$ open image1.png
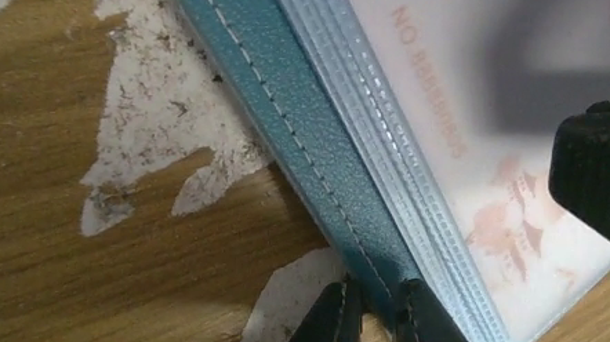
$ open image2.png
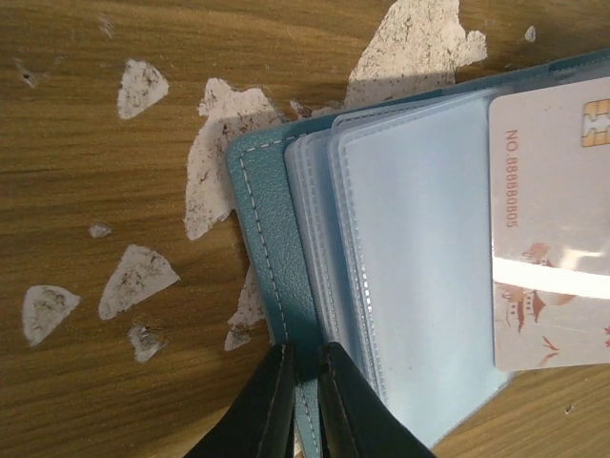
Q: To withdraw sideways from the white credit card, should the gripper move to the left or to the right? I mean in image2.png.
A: left
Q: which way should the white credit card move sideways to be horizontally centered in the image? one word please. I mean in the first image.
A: left
